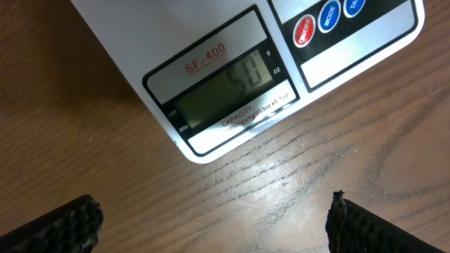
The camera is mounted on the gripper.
> Exercise: find the lateral displacement from the fingertips to the display.
right: 0.9 centimeters
> What is the white rounded-rectangular digital scale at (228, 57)'s position relative to the fingertips, in the tool frame?
[a] right: 0.7 centimeters, down: 5.0 centimeters, forward: 5.7 centimeters
[b] right: 0.7 centimeters, up: 5.0 centimeters, forward: 5.7 centimeters
b
> Along the approach vector, what's the offset from the TCP to the display?
[a] 2.8 centimeters
[b] 5.6 centimeters
[c] 21.3 centimeters
[d] 10.9 centimeters
b
